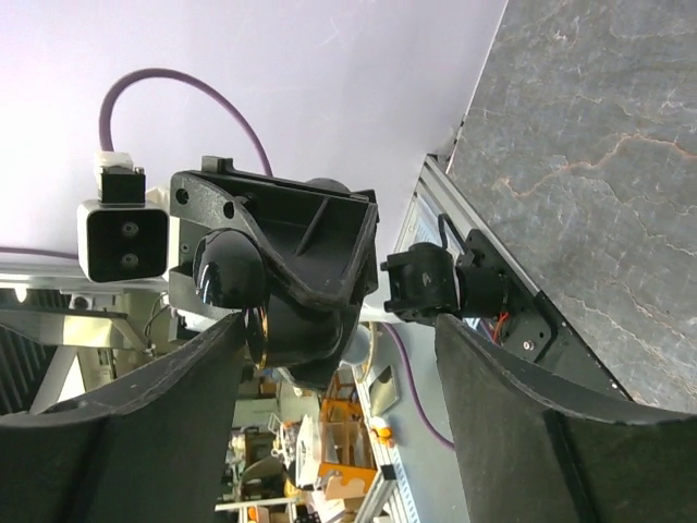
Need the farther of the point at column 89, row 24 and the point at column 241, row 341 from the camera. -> point at column 89, row 24
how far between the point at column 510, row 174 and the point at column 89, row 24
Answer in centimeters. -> 56.0
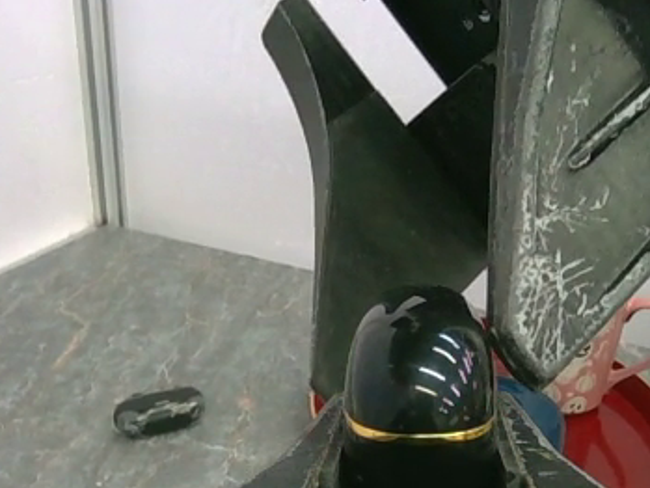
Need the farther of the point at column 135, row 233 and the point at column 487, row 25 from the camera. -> point at column 135, row 233
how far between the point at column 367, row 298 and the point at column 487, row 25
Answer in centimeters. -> 8.2
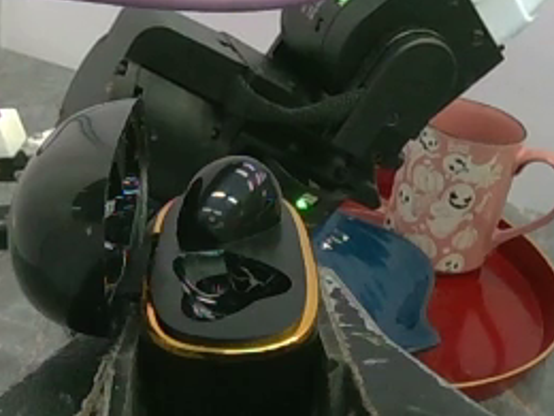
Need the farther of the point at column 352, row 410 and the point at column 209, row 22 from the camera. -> point at column 209, row 22
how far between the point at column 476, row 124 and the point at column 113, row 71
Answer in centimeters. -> 40.2
